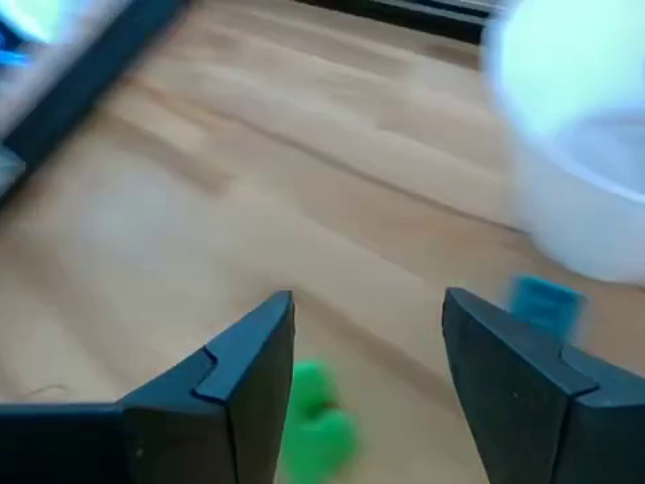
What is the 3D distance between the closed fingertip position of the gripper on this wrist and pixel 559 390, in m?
0.05

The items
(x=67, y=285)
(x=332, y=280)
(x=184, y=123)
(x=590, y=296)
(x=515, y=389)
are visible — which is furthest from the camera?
(x=184, y=123)

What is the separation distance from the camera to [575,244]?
0.683ft

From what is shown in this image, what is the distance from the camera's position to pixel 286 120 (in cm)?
36.2

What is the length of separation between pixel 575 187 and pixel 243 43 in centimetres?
35.9

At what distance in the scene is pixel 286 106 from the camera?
369 millimetres

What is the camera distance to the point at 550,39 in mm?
202

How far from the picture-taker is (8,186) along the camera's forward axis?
42.1 cm

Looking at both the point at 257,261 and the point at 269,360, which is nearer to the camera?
the point at 269,360

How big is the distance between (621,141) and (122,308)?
0.36 metres

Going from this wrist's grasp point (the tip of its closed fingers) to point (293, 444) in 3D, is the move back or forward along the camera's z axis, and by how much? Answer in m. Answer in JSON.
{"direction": "forward", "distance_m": 0.115}

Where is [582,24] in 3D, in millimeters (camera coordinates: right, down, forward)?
(126, -105, 207)

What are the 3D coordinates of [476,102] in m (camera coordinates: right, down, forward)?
(0.110, -0.099, 0.309)

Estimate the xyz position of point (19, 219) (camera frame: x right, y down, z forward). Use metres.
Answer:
(-0.286, -0.021, 0.421)

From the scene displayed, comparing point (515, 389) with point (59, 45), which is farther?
point (59, 45)

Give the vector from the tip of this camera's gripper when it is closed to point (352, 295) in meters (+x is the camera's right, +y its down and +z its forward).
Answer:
(0.006, 0.016, 0.172)

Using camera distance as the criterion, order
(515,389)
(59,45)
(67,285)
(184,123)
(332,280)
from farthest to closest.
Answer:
(59,45) → (184,123) → (67,285) → (332,280) → (515,389)

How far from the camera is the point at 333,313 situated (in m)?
0.28

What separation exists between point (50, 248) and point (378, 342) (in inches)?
12.03

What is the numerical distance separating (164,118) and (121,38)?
0.14m

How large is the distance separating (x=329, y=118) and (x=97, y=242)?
0.721ft

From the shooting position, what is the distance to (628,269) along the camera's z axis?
20.5cm

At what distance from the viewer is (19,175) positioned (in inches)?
16.76

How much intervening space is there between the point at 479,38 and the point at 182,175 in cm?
26.2

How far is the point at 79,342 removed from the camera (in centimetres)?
33.6

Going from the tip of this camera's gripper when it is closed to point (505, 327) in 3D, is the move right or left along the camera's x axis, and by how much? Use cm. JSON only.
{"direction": "right", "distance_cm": 2.1}

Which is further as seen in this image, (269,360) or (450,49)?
(450,49)
